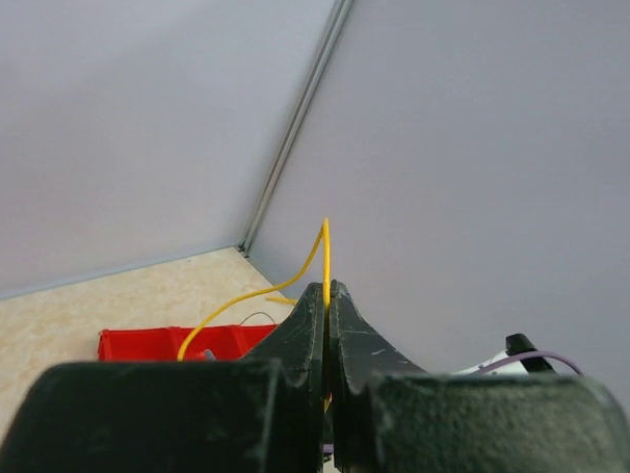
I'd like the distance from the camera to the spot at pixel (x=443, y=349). about 93.1 centimeters
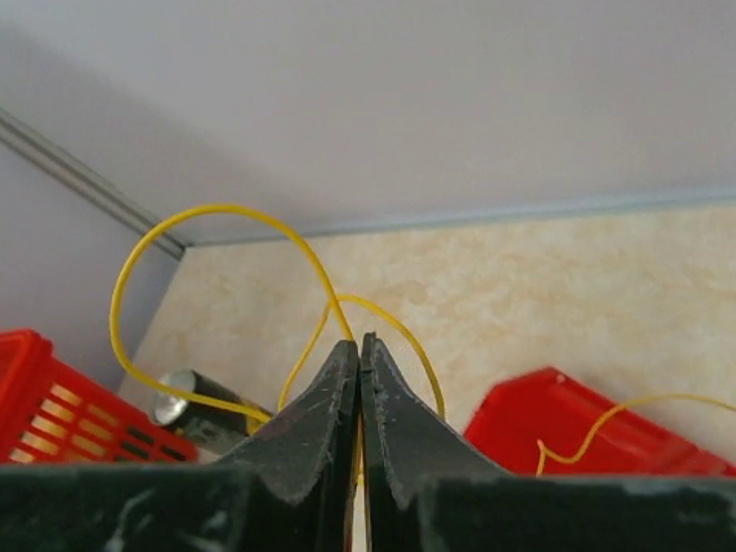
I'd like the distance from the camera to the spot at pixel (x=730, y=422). about 40.1 centimeters
